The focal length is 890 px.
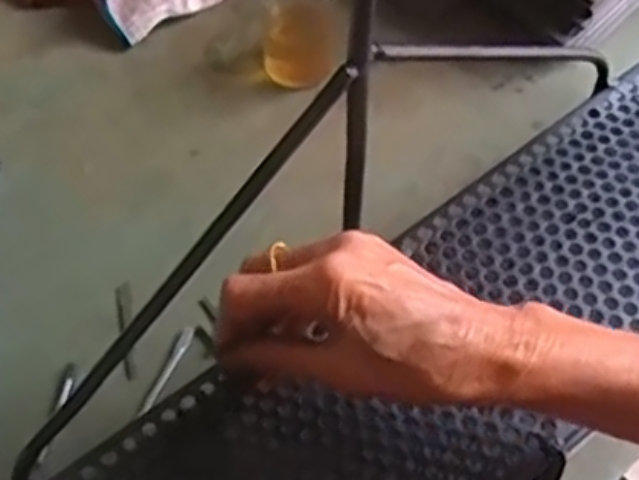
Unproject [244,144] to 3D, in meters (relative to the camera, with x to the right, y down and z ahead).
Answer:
(-0.054, -0.069, 0.640)

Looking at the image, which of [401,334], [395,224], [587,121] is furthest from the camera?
[395,224]

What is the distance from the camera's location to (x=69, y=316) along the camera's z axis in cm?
56.2

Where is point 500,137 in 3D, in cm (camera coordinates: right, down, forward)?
(13.0, -7.3, 64.2)

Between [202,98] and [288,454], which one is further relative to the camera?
[202,98]

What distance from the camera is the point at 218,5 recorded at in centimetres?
72.1

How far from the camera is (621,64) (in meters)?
0.655

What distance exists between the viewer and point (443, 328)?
0.377m

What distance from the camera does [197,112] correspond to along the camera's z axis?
2.175 ft

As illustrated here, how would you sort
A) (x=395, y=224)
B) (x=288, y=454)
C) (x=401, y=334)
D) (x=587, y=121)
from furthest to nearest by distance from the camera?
(x=395, y=224)
(x=587, y=121)
(x=288, y=454)
(x=401, y=334)

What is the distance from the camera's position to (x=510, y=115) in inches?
25.86

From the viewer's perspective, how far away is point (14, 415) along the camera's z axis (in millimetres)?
526

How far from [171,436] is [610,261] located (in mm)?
253

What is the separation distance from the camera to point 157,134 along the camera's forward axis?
645 mm

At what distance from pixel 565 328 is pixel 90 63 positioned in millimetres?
438

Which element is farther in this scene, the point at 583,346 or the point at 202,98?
the point at 202,98

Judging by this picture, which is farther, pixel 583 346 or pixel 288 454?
pixel 288 454

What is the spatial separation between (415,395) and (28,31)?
0.481 m

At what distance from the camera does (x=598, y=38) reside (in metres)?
0.650

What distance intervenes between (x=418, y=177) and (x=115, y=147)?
216 millimetres

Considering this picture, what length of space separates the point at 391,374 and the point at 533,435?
9.9 cm

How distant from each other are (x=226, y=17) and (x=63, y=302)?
28.0 cm

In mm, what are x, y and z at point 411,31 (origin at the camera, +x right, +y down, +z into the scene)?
(74, -170, 725)
